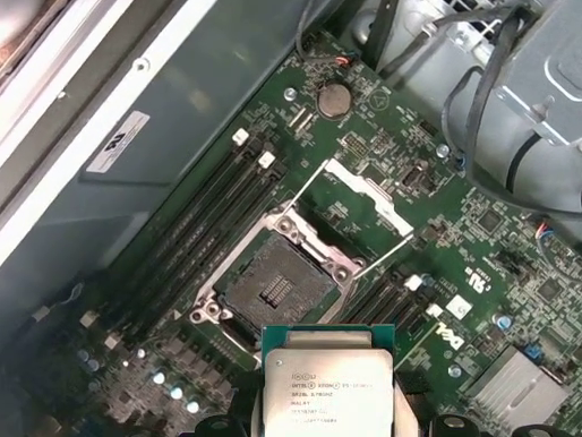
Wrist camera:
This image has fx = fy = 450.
What depth does the camera see the socket near (275, 286) at? Report lengths in mm.
Approx. 288 mm
distance the socket near (275, 286) and the spot at (489, 219)
Report lengths in mm.
Approx. 143 mm
What's the z-distance of the cpu near (326, 410) from the camera? Report lengths in mm.
Approx. 143 mm
Could you tell me how far apart the cpu near (326, 410) and the spot at (489, 34) really are? Report lengths in mm.
Approx. 244 mm
Between the spot at (268, 220) and the spot at (150, 181), what's the distance? Report lengths in mm.
Approx. 77 mm
Distance of the spot at (489, 219) from the lens? Report lengths in mm.
Approx. 279 mm
What is the distance between the camera and the spot at (341, 241)? Report lengths in mm.
Approx. 286 mm
